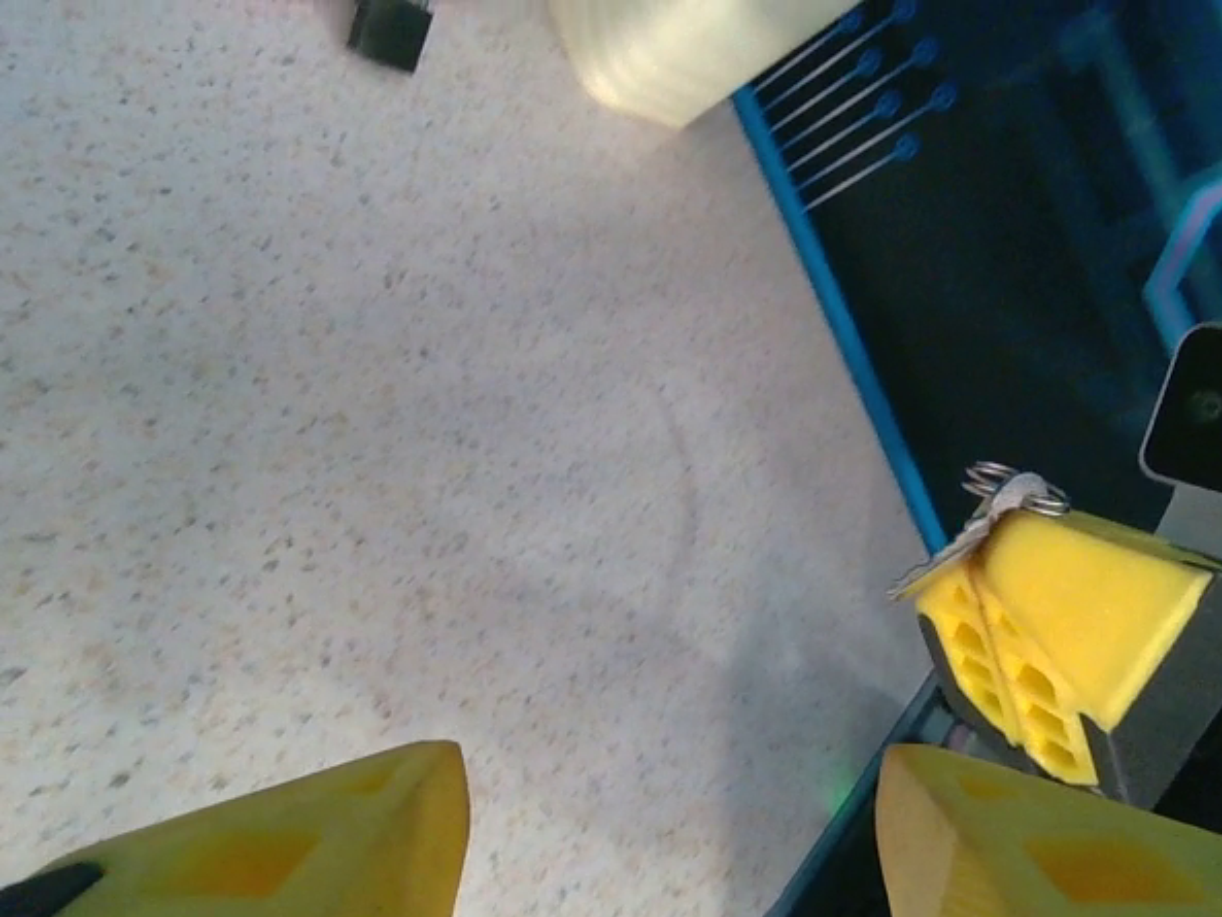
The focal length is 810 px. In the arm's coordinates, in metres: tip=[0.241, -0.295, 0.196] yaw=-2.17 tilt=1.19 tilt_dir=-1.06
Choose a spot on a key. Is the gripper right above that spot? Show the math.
Key: pixel (1023, 489)
Spot straight below the gripper: (139, 861)
Offset right in the image: about 0.070 m
Offset up in the image: about 0.060 m
Image right, in the arm's axes = (cos(yaw), sin(yaw)) = (cos(-2.17), sin(-2.17)) = (-0.564, -0.826)
Image up, in the arm's axes = (-sin(yaw), cos(yaw)) = (0.826, -0.564)
Move = offset right * image right + offset up * image up = 0.070 * (-0.564, -0.826) + 0.060 * (0.826, -0.564) = (0.010, -0.092) m
Target = tip + move = (0.241, -0.295) + (0.010, -0.092) = (0.251, -0.387) m
Distance to move = sqrt(0.010^2 + (-0.092)^2) = 0.093 m
Lined up (within 0.02 m)? 0.093 >= 0.02, so no
